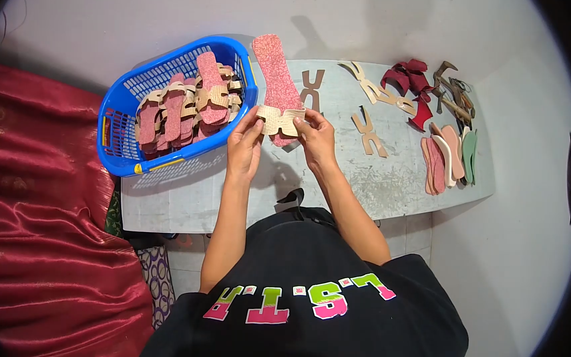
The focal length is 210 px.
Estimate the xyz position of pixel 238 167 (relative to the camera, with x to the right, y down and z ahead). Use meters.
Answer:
(-0.090, -0.021, 0.388)

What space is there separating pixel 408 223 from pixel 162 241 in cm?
187.0

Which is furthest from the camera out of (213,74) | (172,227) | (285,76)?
(172,227)

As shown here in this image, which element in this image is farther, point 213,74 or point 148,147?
point 148,147

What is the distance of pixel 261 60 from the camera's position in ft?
1.208

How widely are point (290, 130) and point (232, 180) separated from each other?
160 millimetres

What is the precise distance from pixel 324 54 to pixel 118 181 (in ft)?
3.504

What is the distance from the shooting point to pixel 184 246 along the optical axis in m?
1.418

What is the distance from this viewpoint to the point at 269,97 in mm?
407

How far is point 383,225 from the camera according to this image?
143.6 cm

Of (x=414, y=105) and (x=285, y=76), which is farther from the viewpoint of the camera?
(x=414, y=105)

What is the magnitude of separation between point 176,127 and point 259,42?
35.6 centimetres

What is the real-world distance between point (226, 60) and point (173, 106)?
23.3 cm

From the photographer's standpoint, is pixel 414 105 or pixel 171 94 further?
pixel 414 105

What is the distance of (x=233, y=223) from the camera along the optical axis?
39.2cm

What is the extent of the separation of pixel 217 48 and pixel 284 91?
0.387 meters

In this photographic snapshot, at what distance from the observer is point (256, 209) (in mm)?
710

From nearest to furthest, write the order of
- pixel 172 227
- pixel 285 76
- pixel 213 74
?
pixel 285 76 < pixel 213 74 < pixel 172 227

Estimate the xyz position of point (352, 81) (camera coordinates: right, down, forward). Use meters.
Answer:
(0.292, -0.410, 0.776)

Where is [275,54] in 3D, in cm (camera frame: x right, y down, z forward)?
(-1.6, -25.3, 36.7)

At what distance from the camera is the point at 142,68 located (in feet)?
1.758

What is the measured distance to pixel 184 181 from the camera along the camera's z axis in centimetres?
71.8

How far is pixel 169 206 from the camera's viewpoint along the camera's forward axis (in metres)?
0.699
